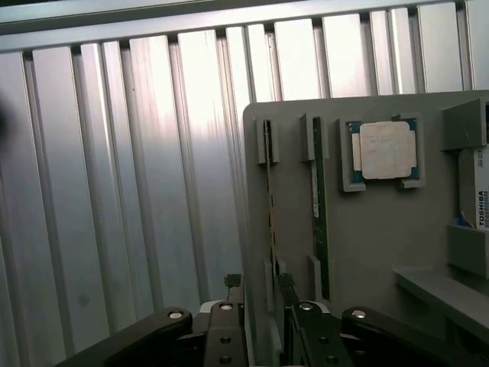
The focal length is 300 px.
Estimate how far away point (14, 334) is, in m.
0.25
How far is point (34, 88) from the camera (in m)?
0.25
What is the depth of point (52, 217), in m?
0.25
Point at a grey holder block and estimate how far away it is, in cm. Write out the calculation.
Position in the image: (467, 242)
Edges: (467, 227), (467, 271)
Size in pixels = 271 - 227 = 44 px
Actual size ≈ 3.3 cm
Distance from the camera = focal length × actual size / size in pixels = 300 × 3.3 / 44 = 22.5 cm
